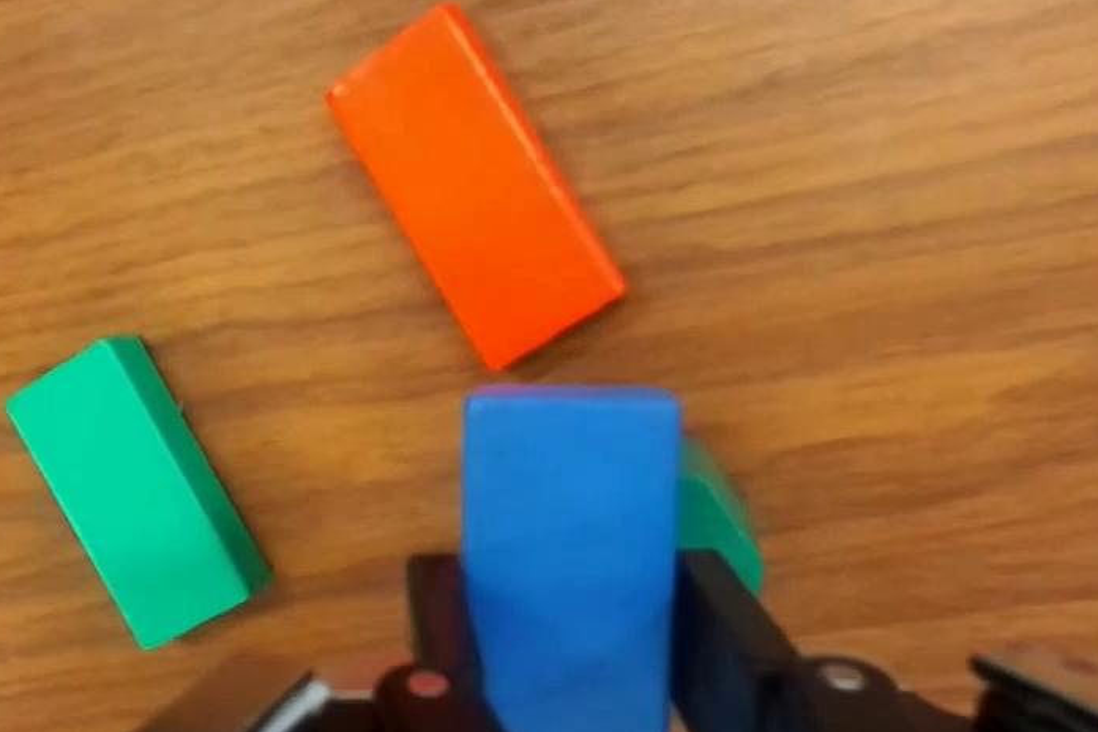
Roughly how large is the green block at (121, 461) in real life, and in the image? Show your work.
True size ≈ 6.0 cm
Opposite edges: (65, 361), (210, 619)
Size in the image = √((210 - 65)² + (619 - 361)²) = 296 px
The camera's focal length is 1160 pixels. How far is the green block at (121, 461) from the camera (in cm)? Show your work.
Distance = focal length × true size / size in the image = 1160 × 6.0 / 296 = 23.5 cm
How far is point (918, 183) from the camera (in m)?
0.21
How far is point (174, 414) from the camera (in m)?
0.24
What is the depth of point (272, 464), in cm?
24.7
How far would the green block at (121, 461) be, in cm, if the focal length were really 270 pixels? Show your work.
Distance = focal length × true size / size in the image = 270 × 6.0 / 296 = 5.5 cm
